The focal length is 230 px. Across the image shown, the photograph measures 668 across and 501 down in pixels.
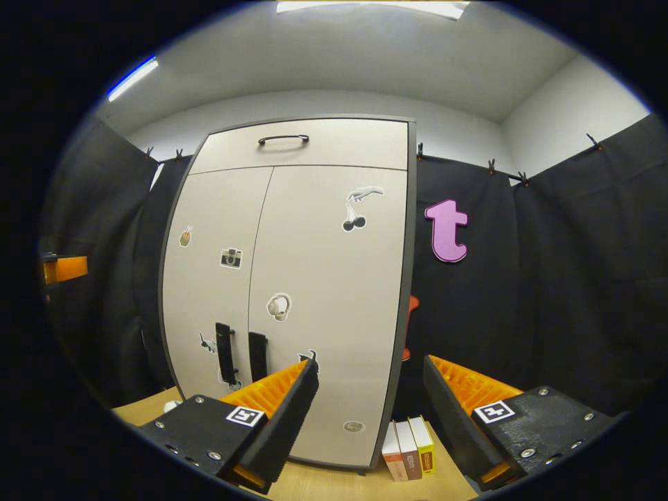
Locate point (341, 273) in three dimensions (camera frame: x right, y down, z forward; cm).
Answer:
(1.1, 4.3, 35.7)

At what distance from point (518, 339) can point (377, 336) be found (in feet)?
2.762

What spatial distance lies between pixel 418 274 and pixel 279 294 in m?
0.592

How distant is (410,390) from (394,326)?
25.77 inches

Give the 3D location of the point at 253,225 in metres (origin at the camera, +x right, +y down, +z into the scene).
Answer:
(-0.153, -0.053, 0.399)

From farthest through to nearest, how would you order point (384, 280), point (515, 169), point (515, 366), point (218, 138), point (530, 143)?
1. point (515, 169)
2. point (530, 143)
3. point (515, 366)
4. point (218, 138)
5. point (384, 280)

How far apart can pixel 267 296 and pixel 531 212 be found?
1.119 metres

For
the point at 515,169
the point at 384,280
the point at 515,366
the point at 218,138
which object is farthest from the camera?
the point at 515,169

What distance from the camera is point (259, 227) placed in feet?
1.288

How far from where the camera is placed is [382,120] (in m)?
0.417

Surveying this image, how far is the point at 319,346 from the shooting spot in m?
0.341

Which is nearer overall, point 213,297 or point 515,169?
point 213,297

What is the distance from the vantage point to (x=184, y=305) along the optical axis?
404 millimetres

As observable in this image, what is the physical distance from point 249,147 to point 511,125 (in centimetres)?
211.0

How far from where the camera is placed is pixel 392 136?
0.399 meters

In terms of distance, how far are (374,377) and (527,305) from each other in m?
0.832

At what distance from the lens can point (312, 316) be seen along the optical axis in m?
0.351

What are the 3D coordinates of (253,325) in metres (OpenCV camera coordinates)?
(-0.150, 0.151, 0.362)

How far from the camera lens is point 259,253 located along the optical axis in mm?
383

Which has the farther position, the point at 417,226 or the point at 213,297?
the point at 417,226

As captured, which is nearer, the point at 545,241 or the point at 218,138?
the point at 218,138

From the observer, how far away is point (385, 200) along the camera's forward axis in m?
0.368

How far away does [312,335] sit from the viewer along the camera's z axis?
13.63 inches
